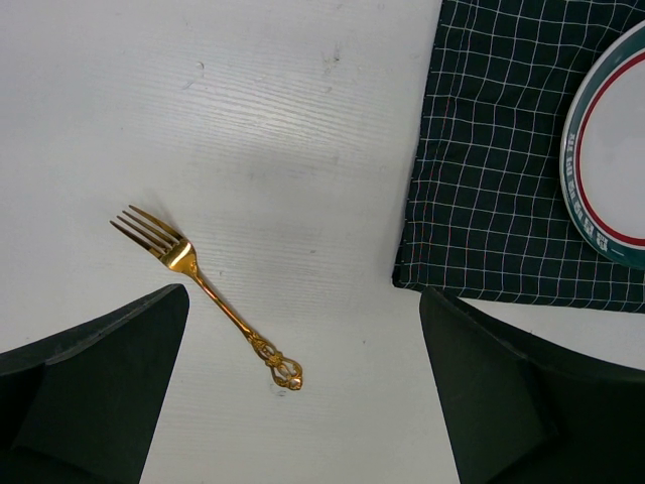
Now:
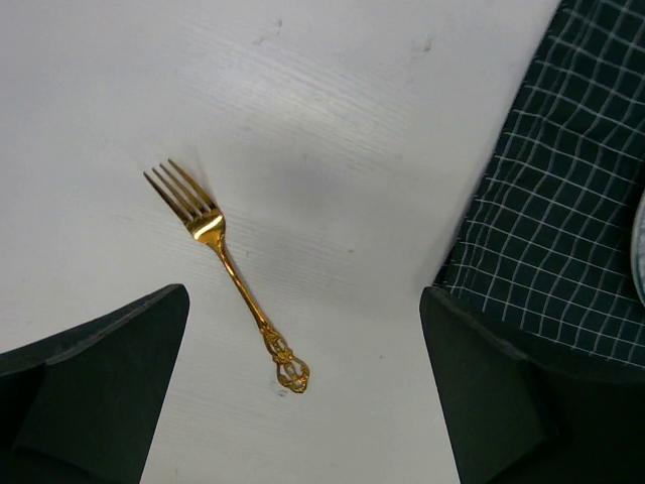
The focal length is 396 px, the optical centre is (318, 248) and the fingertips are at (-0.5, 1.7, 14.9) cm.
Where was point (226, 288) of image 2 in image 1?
[208, 308]
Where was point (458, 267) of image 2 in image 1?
[411, 245]
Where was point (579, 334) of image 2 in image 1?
[540, 282]
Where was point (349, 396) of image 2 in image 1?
[343, 385]
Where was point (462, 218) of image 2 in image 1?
[405, 200]
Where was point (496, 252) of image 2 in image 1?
[444, 224]
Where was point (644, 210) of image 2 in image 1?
[564, 159]
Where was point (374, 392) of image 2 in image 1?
[365, 377]
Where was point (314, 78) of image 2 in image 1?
[243, 106]
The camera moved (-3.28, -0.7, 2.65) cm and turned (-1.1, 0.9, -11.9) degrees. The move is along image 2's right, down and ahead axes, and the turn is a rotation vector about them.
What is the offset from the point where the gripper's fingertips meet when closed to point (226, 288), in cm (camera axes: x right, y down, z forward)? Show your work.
In image 1: (208, 308)
Lens distortion: small
Corrected for the turn = (208, 308) rotated by (1.1, -0.9, 11.9) degrees = (192, 276)
Shift in x = 192 − 226 = -34 px
Pixels from centre = 192 − 318 = -126 px
Depth = (focal length × move right − pixels from centre × move ahead) ÷ shift = (396 × (-3.28) − (-126) × 2.65) ÷ (-34) = (-1298.88 − (-333.9)) ÷ (-34) = -964.98 ÷ (-34) = 28.4 cm
Right of the camera = (x − centre x) × depth ÷ focal length = (226 − 318) × 28.4 ÷ 396 = -6.6 cm
Down from the camera = (y − centre y) × depth ÷ focal length = (288 − 248) × 28.4 ÷ 396 = 2.9 cm
From the fingertips = (right, down, depth) − fingertips = (-6.6, 2.9, 28.4) − (-0.5, 1.7, 14.9) = (-6.1, 1.2, 13.5) cm
Is that point where the fingertips would close? no
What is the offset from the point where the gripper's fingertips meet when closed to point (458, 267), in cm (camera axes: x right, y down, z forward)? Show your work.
In image 1: (411, 245)
Lens distortion: small
Corrected for the turn = (411, 245) rotated by (1.1, -0.9, 11.9) degrees = (404, 256)
Shift in x = 404 − 458 = -54 px
Pixels from centre = 404 − 318 = 86 px
Depth = (focal length × move right − pixels from centre × move ahead) ÷ shift = (396 × (-3.28) − 86 × 2.65) ÷ (-54) = (-1298.88 − 227.9) ÷ (-54) = -1526.78 ÷ (-54) = 28.3 cm
Right of the camera = (x − centre x) × depth ÷ focal length = (458 − 318) × 28.3 ÷ 396 = 10.0 cm
Down from the camera = (y − centre y) × depth ÷ focal length = (267 − 248) × 28.3 ÷ 396 = 1.4 cm
From the fingertips = (right, down, depth) − fingertips = (10.0, 1.4, 28.3) − (-0.5, 1.7, 14.9) = (10.5, -0.3, 13.4) cm
Is that point where the fingertips would close? no
